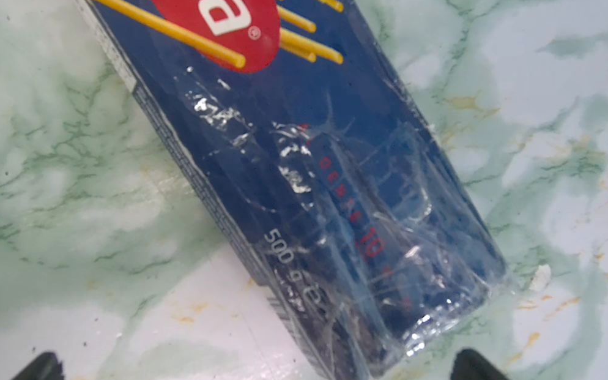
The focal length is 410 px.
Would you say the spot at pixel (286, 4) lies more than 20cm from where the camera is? no
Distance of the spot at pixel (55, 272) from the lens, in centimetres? 14.2cm
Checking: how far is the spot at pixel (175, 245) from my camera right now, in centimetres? 14.9cm
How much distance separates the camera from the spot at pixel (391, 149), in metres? 0.118m
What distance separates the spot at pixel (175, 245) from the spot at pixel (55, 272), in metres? 0.044m
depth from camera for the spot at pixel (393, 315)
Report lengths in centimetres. 12.2cm
